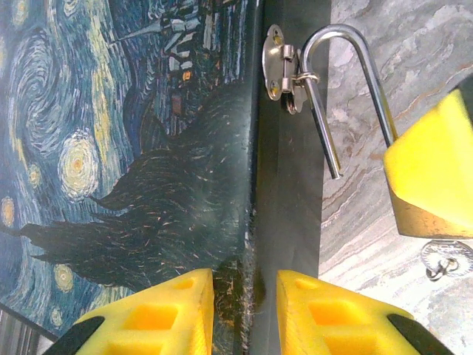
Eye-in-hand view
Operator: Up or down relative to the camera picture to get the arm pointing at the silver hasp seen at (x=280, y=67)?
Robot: Move up in the image.
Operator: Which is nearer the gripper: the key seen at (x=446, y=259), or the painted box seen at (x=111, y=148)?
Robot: The nearer one: the painted box.
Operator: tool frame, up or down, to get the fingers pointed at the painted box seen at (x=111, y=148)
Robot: Go up.
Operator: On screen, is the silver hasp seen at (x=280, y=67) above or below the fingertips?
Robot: The silver hasp seen at (x=280, y=67) appears above the fingertips in the image.
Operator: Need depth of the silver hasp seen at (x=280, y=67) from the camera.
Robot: Around 91 mm.
